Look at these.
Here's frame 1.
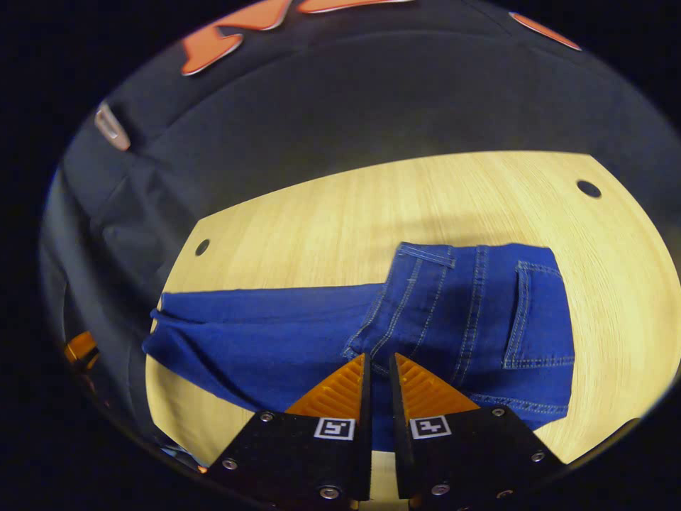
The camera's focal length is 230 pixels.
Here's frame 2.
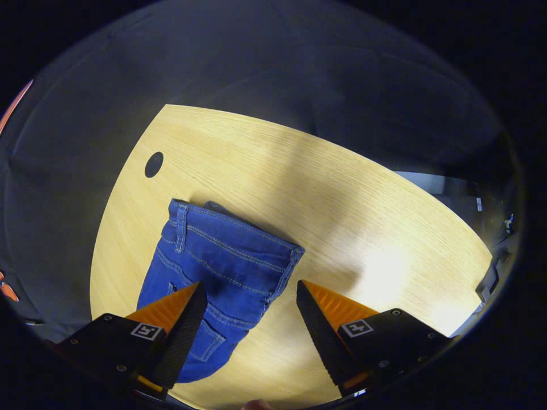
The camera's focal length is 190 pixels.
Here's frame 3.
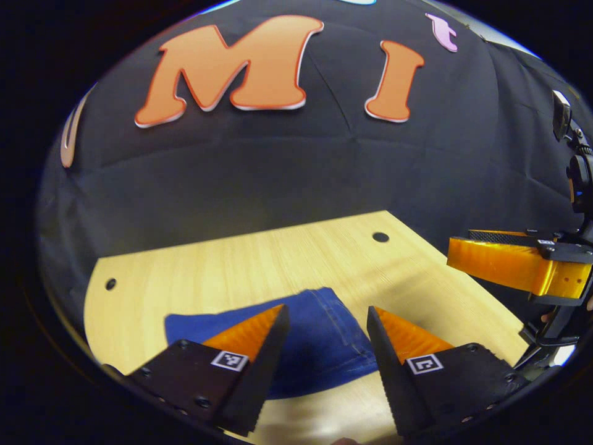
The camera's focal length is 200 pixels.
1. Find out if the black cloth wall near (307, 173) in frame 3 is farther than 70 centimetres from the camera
No.
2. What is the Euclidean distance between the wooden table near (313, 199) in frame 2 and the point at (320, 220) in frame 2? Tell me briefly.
That's roughly 2.4 centimetres.
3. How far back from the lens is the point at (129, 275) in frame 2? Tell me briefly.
24.4 centimetres.
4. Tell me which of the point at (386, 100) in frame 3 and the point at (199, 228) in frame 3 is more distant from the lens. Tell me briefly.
Farther: the point at (199, 228) in frame 3
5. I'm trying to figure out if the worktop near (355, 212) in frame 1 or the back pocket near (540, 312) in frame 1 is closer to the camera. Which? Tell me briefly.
It looks like the back pocket is nearer.
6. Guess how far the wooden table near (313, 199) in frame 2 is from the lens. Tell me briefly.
Estimated at 18.2 centimetres.
